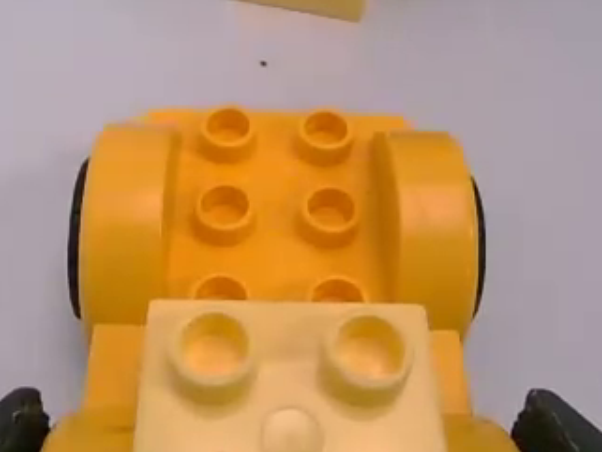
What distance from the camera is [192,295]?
0.334 ft

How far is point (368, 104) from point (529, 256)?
1.86 inches

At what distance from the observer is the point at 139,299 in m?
0.102

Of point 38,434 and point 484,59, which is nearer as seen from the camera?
point 38,434

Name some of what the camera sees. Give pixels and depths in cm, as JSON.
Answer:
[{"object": "car", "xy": [276, 190], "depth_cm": 11.7}]

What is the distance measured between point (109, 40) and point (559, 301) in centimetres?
11.1

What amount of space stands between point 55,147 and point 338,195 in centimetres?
6.5

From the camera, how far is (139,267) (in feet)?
0.332

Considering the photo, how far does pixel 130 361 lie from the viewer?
9.6 cm

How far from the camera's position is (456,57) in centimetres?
17.3

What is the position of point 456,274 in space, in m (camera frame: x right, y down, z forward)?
(0.022, 0.007, 0.105)

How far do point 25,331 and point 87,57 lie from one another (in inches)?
2.67

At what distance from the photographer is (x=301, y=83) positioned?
6.42 inches

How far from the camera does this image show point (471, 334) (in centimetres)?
13.2

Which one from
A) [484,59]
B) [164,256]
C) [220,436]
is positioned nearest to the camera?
[220,436]

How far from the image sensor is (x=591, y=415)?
0.411 ft

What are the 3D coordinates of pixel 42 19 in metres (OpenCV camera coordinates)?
(-0.061, -0.049, 0.167)

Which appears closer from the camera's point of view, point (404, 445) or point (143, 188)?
point (404, 445)
